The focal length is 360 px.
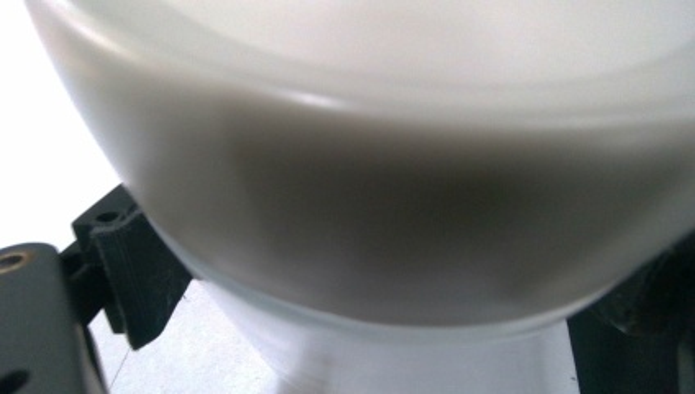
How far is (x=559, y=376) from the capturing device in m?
0.163

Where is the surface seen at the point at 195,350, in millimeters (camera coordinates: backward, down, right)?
(-156, 68, -67)

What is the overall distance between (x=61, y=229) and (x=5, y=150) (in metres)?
0.075

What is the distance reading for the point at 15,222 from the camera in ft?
0.610

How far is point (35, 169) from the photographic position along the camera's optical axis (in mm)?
208

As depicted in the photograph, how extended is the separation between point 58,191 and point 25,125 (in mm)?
67

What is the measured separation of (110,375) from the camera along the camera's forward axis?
0.149 meters

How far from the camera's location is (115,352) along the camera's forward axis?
0.504ft

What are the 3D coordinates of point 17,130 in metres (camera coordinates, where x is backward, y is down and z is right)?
(-0.224, -0.042, -0.210)

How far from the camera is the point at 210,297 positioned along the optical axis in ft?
0.556

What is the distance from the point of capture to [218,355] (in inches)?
6.14

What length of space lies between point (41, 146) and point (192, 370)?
0.573 ft

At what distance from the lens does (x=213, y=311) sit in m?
0.167

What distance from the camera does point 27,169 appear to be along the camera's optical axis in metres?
0.207

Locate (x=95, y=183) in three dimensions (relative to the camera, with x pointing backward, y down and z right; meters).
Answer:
(-0.205, -0.008, -0.146)
